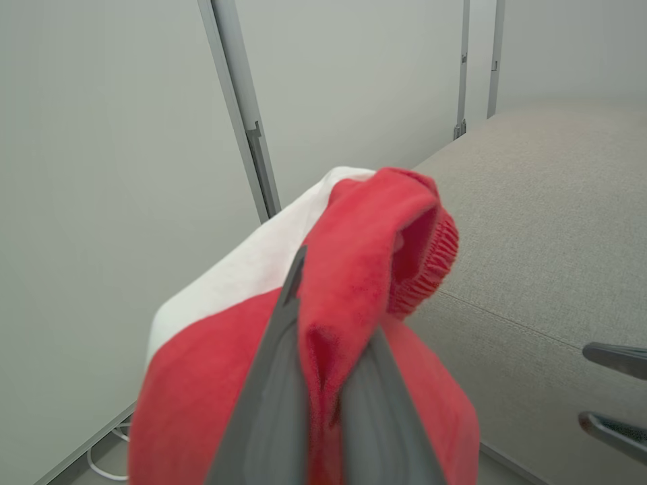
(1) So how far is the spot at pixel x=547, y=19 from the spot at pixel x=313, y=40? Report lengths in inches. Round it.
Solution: 36 inches.
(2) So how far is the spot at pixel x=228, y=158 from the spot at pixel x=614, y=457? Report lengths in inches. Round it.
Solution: 29 inches.
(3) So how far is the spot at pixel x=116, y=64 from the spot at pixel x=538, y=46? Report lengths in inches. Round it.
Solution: 53 inches.
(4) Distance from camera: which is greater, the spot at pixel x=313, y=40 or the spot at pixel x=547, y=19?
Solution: The spot at pixel x=547, y=19.
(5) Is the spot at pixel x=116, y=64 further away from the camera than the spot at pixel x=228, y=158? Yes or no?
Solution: No.
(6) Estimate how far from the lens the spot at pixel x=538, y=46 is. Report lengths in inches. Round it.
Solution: 44 inches.
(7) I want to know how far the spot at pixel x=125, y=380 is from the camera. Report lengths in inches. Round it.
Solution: 25 inches.
